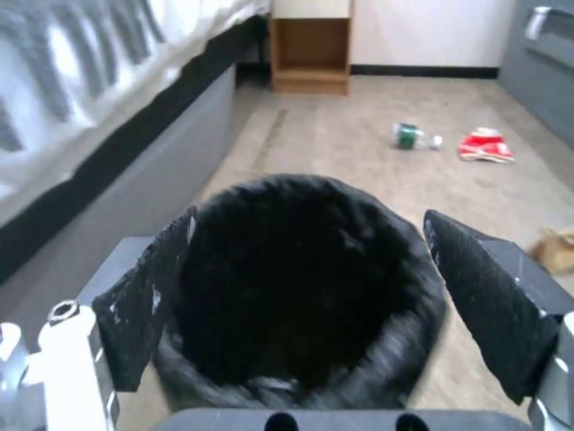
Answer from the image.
> The surface at column 216, row 321 and the surface at column 532, row 98: which is further from the camera? Answer in JSON.
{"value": "surface at column 532, row 98"}
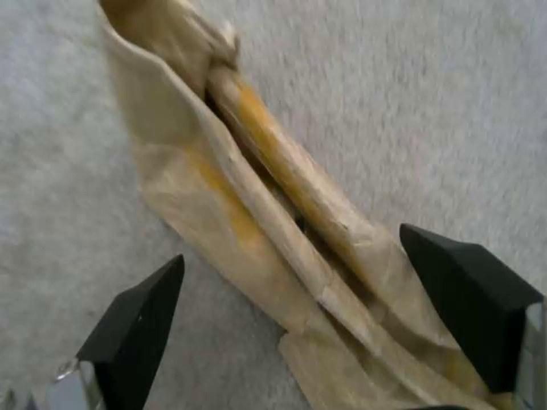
> The surface at column 412, row 163 and the surface at column 35, row 173: which is further from the camera? Answer in JSON.
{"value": "surface at column 412, row 163"}
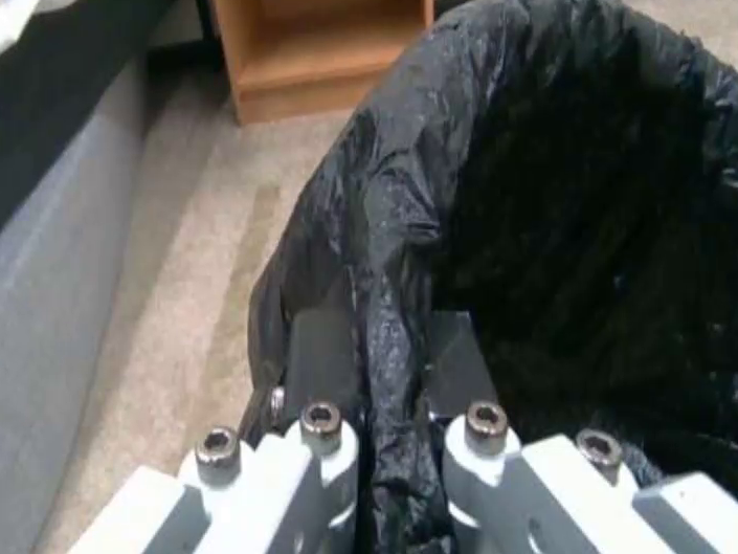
> The surface at column 210, row 399 and the surface at column 418, row 106: which is further from the camera? Answer in JSON.
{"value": "surface at column 210, row 399"}
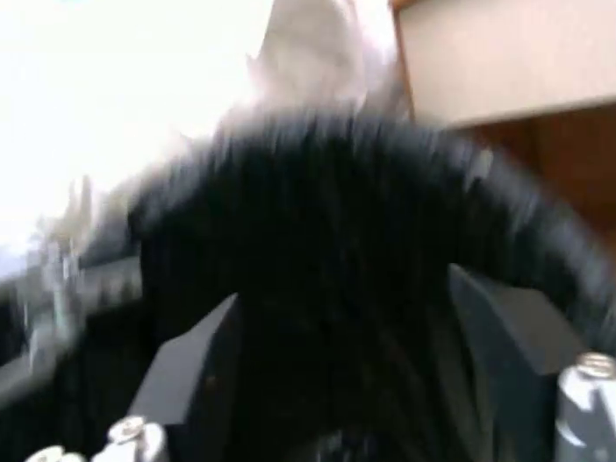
> The surface at column 265, row 166 and the surface at column 61, row 216: which is further from the camera? Answer in JSON.
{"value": "surface at column 61, row 216"}
